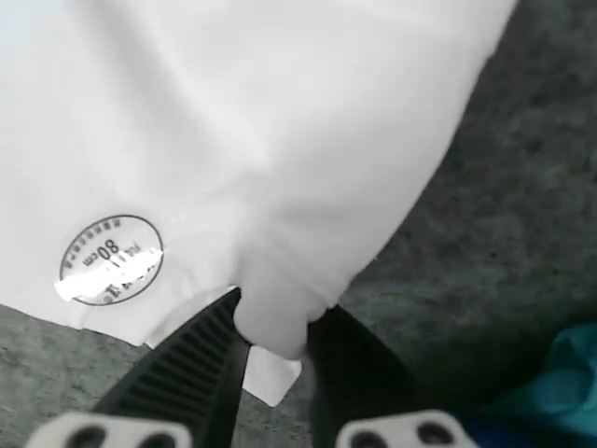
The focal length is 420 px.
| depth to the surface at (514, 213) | 10 cm |
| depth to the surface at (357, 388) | 9 cm |
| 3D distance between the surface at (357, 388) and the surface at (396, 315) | 5 cm |
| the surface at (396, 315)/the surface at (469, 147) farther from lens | The surface at (396, 315) |
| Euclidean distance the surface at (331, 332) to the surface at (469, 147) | 6 cm |
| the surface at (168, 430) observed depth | 7 cm |
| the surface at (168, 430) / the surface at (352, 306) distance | 7 cm |
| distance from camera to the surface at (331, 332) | 11 cm |
